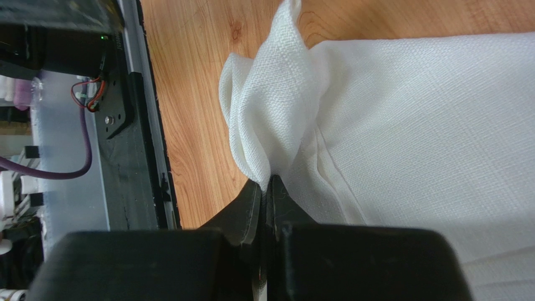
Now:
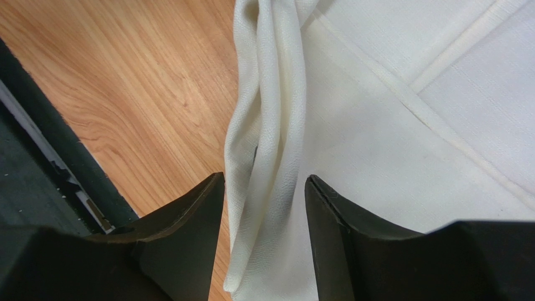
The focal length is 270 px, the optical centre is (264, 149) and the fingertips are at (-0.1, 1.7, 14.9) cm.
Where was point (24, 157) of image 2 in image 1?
[145, 166]
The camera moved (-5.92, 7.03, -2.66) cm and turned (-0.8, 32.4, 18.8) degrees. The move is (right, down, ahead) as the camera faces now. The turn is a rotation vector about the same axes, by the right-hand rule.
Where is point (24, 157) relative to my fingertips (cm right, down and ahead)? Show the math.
In image 1: (145, 166)
Lens distortion: small
With the camera's turn undone = (145, 166) rotated by (0.8, -32.4, -18.8) degrees = (-109, 267)
Shift in x = -109 − 24 = -133 px
Pixels from centre = -109 − 264 = -373 px
Depth = (focal length × move right − pixels from centre × move ahead) / shift = (270 × (-5.92) − (-373) × (-2.66)) / (-133) = (-1598.4 − 992.18) / (-133) = -2590.58 / (-133) = 19.5 cm
Right of the camera ≈ -17.6 cm
Down from the camera ≈ 0.6 cm
Offset = (right, down, depth) − fingertips = (-17.6, 0.6, 19.5) − (-0.1, 1.7, 14.9) = (-17.5, -1.1, 4.6) cm
Between the fingers? no
